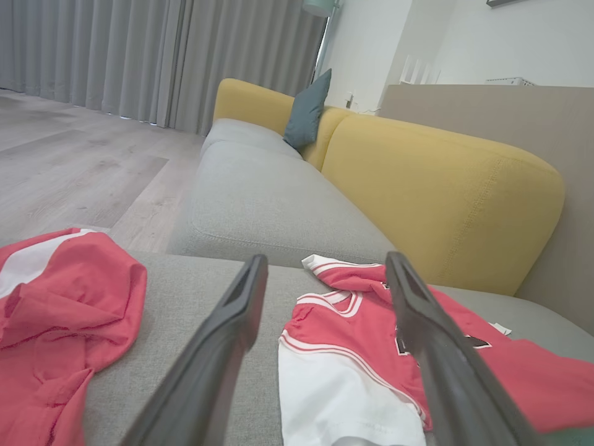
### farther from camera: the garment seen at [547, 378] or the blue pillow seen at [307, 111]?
blue pillow

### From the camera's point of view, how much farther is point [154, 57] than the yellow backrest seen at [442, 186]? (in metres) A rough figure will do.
2.5

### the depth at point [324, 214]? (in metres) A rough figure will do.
0.8

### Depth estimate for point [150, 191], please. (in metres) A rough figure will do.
1.6

